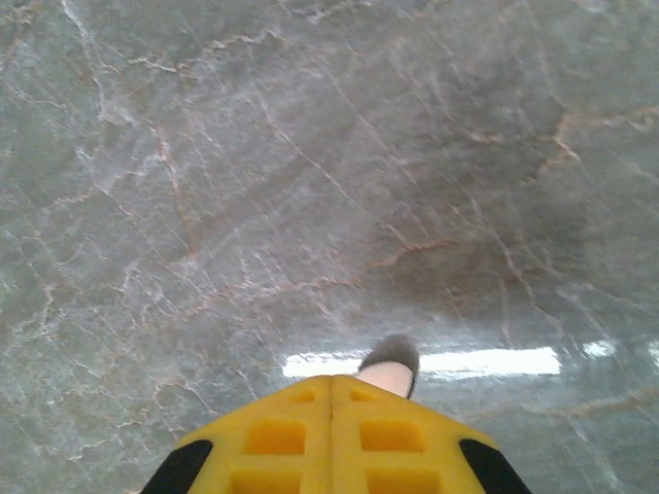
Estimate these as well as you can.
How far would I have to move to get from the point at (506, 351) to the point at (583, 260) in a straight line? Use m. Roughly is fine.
0.03
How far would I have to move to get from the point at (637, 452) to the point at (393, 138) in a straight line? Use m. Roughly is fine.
0.10
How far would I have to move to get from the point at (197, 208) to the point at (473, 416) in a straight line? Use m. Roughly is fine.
0.10
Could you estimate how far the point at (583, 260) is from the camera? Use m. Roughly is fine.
0.09
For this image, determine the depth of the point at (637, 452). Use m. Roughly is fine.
0.10
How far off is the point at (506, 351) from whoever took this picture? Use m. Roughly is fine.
0.11
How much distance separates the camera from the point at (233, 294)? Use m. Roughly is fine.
0.13
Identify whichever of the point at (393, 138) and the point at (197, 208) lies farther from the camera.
point at (197, 208)
